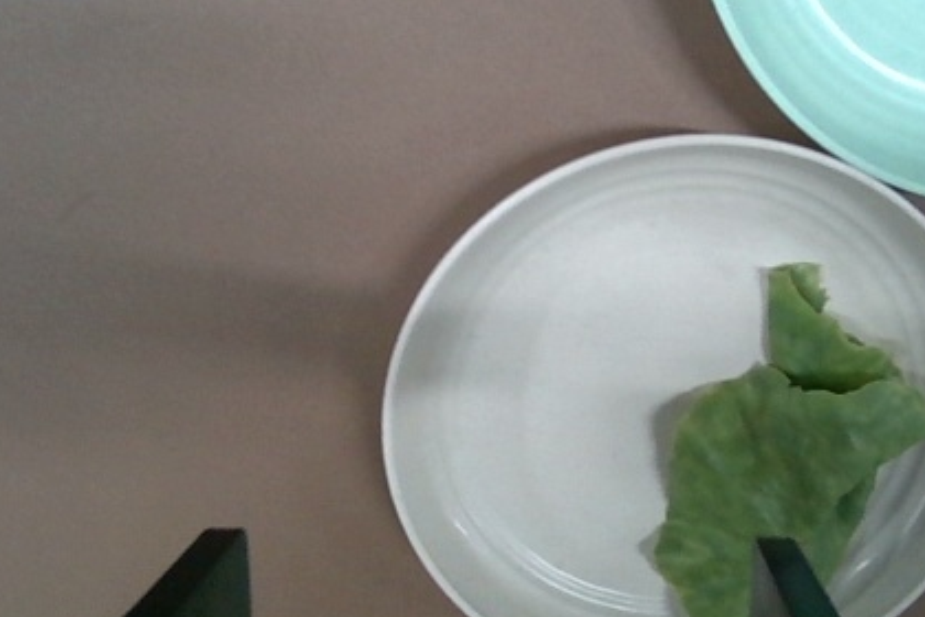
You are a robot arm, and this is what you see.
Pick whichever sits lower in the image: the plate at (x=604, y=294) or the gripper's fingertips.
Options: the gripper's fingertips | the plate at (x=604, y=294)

the gripper's fingertips

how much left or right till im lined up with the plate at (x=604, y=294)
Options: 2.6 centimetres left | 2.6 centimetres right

2.6 centimetres right

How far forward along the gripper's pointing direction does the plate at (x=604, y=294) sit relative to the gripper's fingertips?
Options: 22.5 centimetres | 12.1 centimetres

12.1 centimetres

